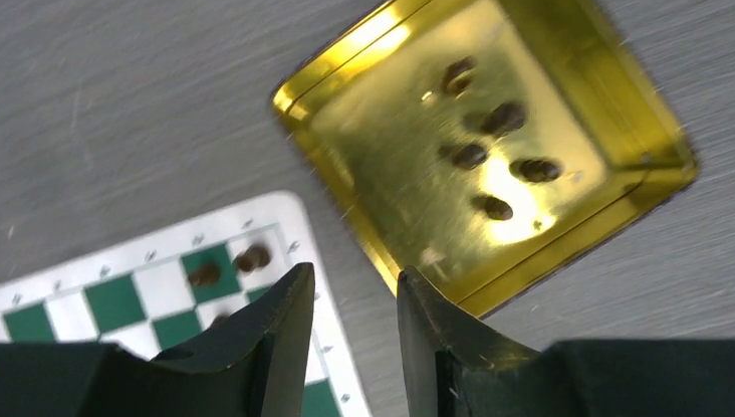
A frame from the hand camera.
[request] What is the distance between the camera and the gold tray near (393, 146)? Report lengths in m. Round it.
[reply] approximately 0.28 m
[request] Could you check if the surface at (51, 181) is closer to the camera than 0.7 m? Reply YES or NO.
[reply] YES
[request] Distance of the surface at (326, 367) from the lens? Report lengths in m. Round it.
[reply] approximately 0.30 m
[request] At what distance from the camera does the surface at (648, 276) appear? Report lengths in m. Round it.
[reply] approximately 0.28 m
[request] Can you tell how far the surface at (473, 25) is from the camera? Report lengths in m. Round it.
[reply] approximately 0.27 m
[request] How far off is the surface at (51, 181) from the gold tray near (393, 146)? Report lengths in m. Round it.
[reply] approximately 0.24 m
